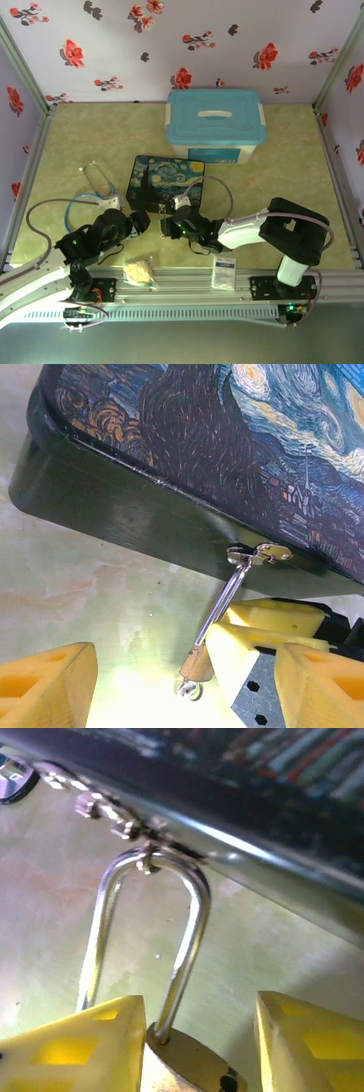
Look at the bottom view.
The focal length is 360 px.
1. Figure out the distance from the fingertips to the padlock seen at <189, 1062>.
1.3 centimeters
